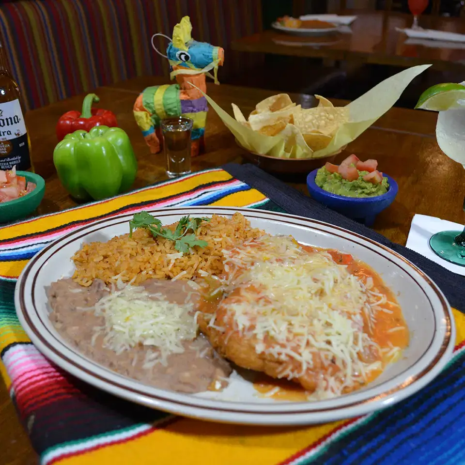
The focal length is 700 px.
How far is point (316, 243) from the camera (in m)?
0.663
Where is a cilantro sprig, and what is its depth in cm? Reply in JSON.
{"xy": [168, 234], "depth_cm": 63.5}
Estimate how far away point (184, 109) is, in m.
0.846
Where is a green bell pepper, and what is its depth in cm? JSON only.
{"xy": [96, 162], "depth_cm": 75.3}
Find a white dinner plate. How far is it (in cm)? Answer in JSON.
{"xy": [242, 393], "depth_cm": 51.4}
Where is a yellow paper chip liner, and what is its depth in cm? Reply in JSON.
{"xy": [320, 120], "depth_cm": 84.2}
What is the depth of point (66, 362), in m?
0.490
